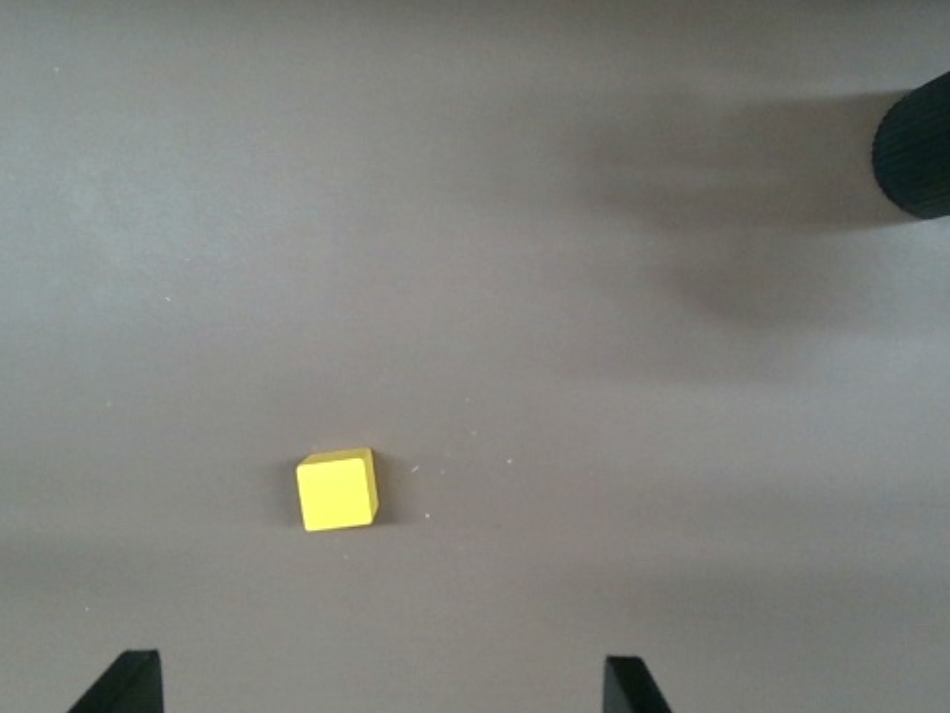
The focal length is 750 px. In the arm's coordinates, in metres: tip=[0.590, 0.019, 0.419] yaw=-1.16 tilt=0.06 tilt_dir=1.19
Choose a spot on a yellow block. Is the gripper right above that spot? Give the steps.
Yellow block: pixel (339, 490)
Going straight down, the gripper lands at: (442, 436)
Error right in the picture: about -0.073 m
Error up in the picture: about -0.032 m
Picture right, in the arm's axes = (cos(yaw), sin(yaw)) = (cos(-1.16), sin(-1.16)) = (0.399, -0.917)
Picture up, in the arm's axes = (-sin(yaw), cos(yaw)) = (0.917, 0.399)
Move = error right * picture right + error up * picture up = -0.073 * (0.399, -0.917) + (-0.032) * (0.917, 0.399) = (-0.058, 0.054) m
New position = tip + move = (0.590, 0.019) + (-0.058, 0.054) = (0.532, 0.073) m
Length of the move = sqrt((-0.058)^2 + 0.054^2) = 0.079 m
Lined up (within 0.02 m)? 0.079 >= 0.02, so no
